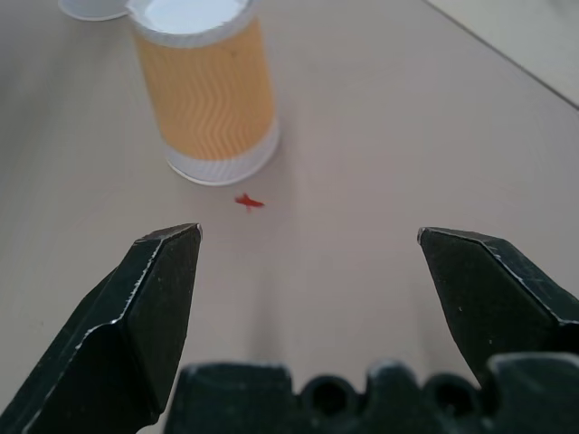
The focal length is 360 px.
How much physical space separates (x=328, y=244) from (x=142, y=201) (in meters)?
0.104

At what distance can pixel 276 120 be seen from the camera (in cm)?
22.4

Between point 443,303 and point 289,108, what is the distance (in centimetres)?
17.6

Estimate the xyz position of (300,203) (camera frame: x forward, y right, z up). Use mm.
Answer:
(197, 9, 7)

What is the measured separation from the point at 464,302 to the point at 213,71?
139 mm

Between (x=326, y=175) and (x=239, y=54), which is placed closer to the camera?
(x=239, y=54)

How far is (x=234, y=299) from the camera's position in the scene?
167 mm

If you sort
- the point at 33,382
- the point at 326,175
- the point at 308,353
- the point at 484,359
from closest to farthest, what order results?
the point at 33,382 → the point at 484,359 → the point at 308,353 → the point at 326,175

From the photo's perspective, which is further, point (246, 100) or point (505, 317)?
point (246, 100)

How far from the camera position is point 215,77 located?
0.165 m

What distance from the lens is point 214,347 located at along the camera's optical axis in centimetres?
15.5

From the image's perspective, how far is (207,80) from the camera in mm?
165

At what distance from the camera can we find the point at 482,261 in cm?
7.4

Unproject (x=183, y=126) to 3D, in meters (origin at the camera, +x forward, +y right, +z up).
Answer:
(0.188, -0.054, 0.048)

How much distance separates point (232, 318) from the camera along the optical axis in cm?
16.2

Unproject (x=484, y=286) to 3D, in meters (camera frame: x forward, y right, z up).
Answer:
(0.074, 0.041, -0.015)

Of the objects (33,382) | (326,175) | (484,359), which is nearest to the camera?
(33,382)

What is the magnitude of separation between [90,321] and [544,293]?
7.7cm

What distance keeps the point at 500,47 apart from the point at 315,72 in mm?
148

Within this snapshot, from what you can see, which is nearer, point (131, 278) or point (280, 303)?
point (131, 278)

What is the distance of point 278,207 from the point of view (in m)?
0.196

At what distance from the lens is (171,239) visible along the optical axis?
0.081 metres

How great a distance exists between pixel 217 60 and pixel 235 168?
0.209ft
